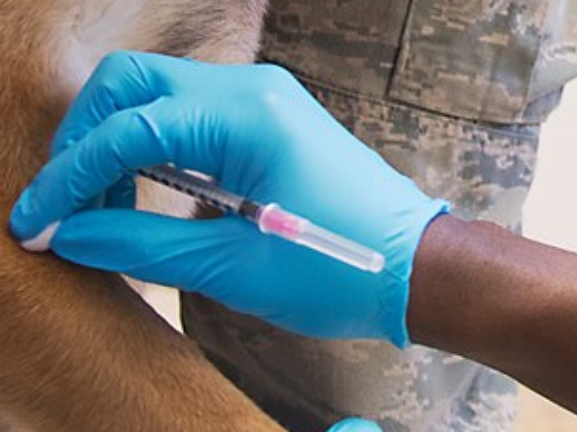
How far is the syringe from me, looking through this camera in cm? Leave out the unit.
=> 103.1
From the camera, how far is the blue nitrile glove at column 245, row 163 in cm? Leave out the unit.
=> 105.4
What's the as-the-crow-flies distance from the syringe at column 268, row 216 to the blue nitrile glove at column 245, row 163 in cm? Leave out the unit.
=> 3.3
Order point column 224, row 14 and point column 558, row 48 by distance to the camera: which is closest?
=> point column 224, row 14
